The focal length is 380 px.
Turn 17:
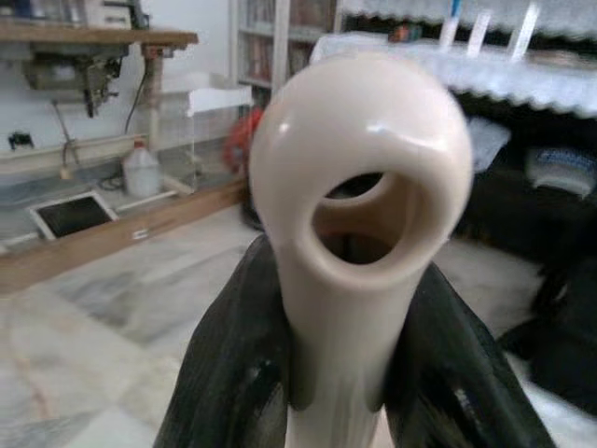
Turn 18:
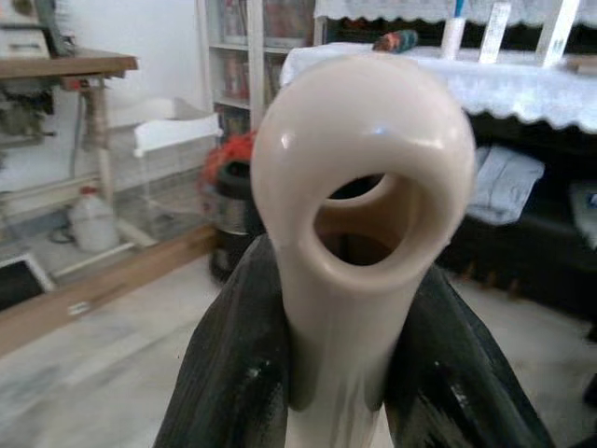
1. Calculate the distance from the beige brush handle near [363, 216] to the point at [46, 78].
49.1 inches.
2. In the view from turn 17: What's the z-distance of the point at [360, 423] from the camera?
3.0 inches.
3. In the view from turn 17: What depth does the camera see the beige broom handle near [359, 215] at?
2.7 inches.
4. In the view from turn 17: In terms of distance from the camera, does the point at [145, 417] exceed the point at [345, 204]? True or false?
True.
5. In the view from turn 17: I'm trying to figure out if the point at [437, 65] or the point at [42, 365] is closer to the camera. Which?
The point at [42, 365].
